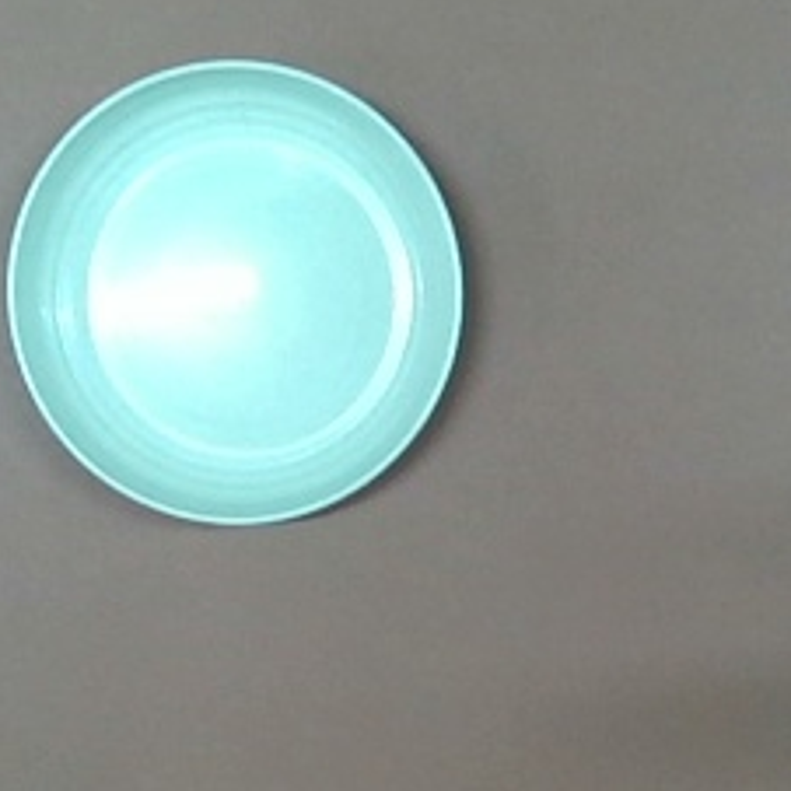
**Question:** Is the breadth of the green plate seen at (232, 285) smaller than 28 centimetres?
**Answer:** Yep

